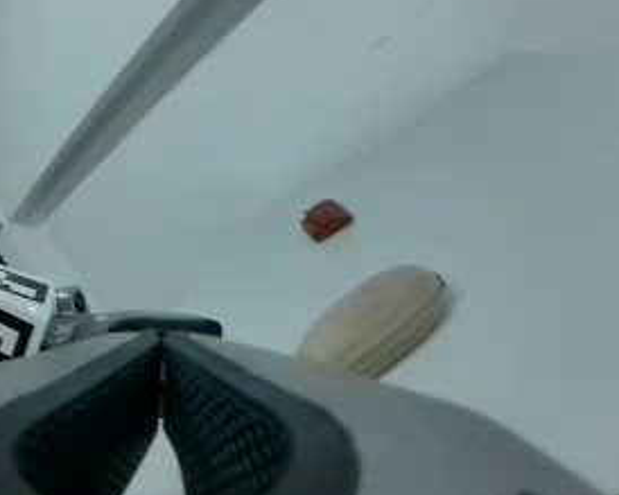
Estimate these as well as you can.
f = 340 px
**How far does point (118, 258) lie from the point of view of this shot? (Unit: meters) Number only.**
1.59

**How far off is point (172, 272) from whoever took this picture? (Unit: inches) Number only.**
61

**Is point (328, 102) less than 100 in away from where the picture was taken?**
Yes.

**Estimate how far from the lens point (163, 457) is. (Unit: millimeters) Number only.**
364

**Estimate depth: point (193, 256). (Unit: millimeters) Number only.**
1464

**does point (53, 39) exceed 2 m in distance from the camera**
No.

